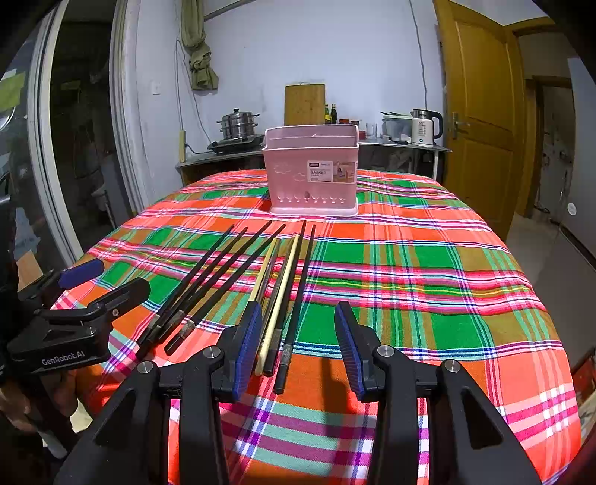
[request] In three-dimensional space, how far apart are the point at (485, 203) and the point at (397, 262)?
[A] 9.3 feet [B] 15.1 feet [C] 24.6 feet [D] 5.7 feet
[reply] [D] 5.7 feet
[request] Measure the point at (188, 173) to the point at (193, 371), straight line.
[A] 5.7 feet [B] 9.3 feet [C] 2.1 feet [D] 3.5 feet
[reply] [A] 5.7 feet
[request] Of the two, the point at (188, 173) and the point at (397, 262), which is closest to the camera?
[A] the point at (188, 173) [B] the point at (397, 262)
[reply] [B] the point at (397, 262)
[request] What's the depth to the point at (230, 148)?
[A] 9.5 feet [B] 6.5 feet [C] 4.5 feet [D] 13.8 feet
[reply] [C] 4.5 feet
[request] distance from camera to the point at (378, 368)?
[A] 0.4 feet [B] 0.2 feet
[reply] [B] 0.2 feet
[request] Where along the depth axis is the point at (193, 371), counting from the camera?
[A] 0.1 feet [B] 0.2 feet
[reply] [B] 0.2 feet
